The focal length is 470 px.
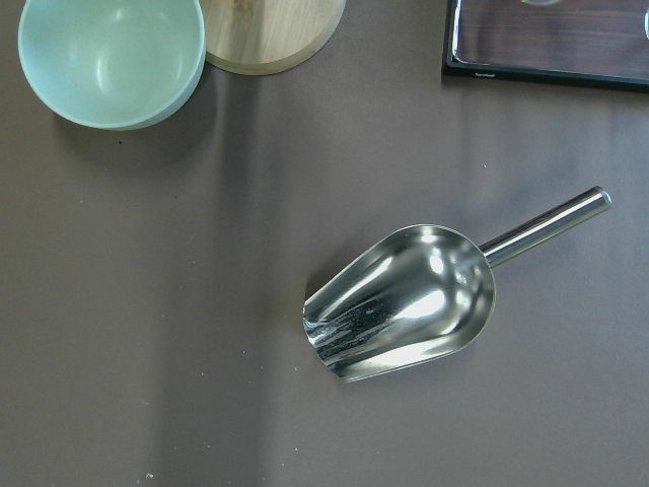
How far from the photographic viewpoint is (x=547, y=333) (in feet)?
1.236

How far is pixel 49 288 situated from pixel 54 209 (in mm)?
65

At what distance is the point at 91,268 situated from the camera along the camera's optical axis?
38.3 cm

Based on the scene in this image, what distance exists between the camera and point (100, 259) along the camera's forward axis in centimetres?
38.3

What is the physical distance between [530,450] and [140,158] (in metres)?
0.394

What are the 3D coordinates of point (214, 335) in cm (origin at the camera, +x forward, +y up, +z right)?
(38.0, -7.6, -9.0)

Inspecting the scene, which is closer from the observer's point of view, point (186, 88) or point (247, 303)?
point (186, 88)

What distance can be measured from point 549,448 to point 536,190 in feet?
0.680

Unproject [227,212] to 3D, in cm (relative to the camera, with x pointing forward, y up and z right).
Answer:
(38.4, 2.4, -8.0)

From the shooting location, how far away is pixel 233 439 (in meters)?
0.375

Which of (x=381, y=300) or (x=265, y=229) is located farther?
(x=265, y=229)

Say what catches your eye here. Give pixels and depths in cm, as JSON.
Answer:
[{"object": "green bowl", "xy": [106, 56], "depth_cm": 38.3}, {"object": "metal scoop", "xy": [402, 300], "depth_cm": 35.6}]

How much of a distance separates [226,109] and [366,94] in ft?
0.382

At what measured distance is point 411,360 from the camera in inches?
14.11

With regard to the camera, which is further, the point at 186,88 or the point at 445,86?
the point at 445,86

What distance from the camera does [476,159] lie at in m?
0.384

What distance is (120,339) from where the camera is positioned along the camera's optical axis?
38.0cm

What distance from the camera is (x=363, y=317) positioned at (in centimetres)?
36.2
